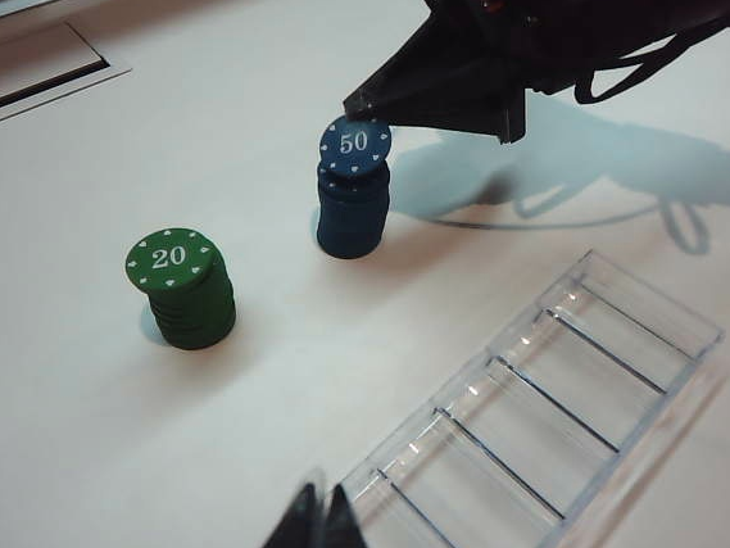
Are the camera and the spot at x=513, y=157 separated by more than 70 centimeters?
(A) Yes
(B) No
(B)
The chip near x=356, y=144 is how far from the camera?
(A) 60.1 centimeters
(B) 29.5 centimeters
(B)
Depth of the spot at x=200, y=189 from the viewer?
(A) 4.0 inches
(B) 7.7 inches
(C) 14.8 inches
(C)
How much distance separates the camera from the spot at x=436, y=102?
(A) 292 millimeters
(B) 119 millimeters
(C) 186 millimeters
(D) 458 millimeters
(A)
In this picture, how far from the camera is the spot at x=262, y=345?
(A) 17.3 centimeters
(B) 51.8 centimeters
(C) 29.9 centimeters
(C)
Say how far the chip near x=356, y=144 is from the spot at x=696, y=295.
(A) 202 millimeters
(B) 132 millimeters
(A)
